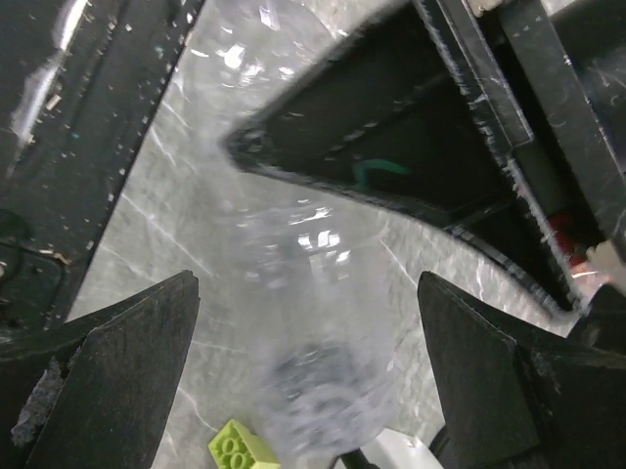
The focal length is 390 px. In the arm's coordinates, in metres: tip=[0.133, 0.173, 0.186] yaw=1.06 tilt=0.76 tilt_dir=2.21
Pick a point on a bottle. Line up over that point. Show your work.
Bottle: at (303, 249)
Where the gripper would land: (235, 216)
Offset right in the image ≈ 0.058 m
Offset up in the image ≈ -0.034 m
Image right, in the arm's axes = (cos(yaw), sin(yaw)) = (cos(1.06), sin(1.06)) = (0.489, 0.872)
Image up, in the arm's axes = (-sin(yaw), cos(yaw)) = (-0.872, 0.489)
Move = offset right · image right + offset up · image up = 0.058 · (0.489, 0.872) + (-0.034) · (-0.872, 0.489) = (0.058, 0.034) m
Goal = tip + move = (0.133, 0.173) + (0.058, 0.034) = (0.191, 0.207) m
Distance to move = √(0.058² + 0.034²) = 0.067 m
Lined up before the move (within 0.02 m)? 0.067 ≥ 0.02, so no
